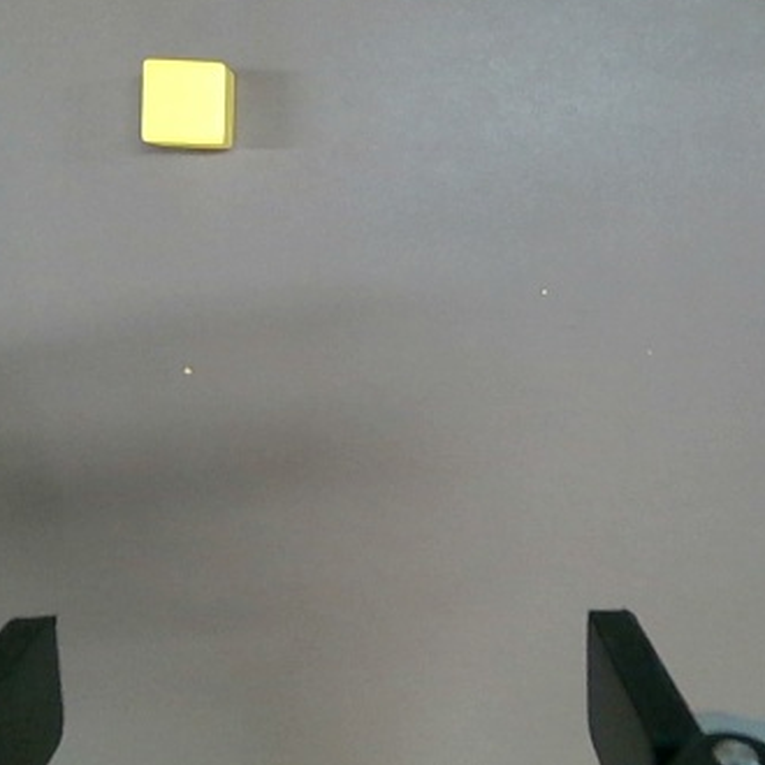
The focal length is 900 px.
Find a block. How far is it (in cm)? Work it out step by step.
Location: (186, 105)
Edges: (140, 105), (235, 105)
Size in pixels = 235 − 140 = 95 px
Physical size ≈ 5.7 cm
Depth = focal length × physical size / size in pixels = 900 × 5.7 / 95 = 54.0 cm
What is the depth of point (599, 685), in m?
0.154
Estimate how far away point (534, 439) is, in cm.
61.2
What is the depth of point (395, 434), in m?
0.614
